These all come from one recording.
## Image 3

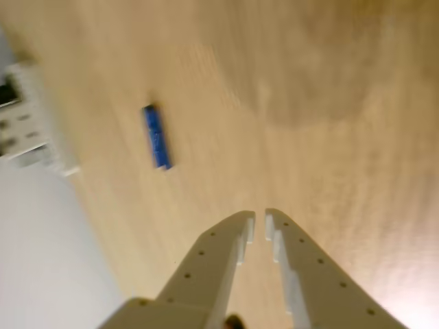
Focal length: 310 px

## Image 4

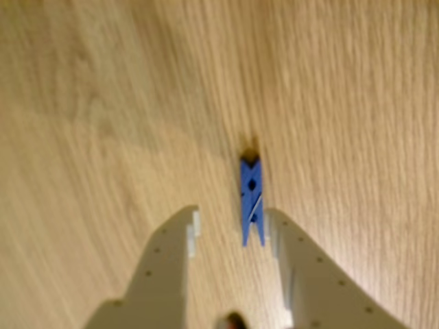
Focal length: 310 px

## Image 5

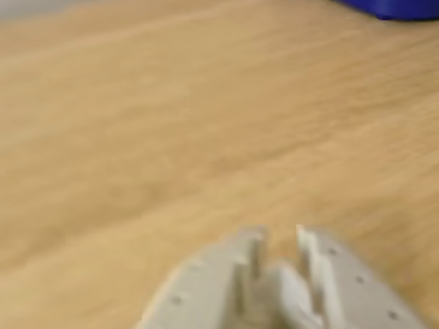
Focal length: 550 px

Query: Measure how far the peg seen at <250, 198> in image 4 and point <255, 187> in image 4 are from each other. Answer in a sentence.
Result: It comes to 0.6 cm.
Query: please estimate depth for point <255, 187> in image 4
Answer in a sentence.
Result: The depth is 15.0 cm.
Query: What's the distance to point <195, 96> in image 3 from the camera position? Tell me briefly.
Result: Close to 17.8 cm.
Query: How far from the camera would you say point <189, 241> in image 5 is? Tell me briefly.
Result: 20.3 cm from the camera.
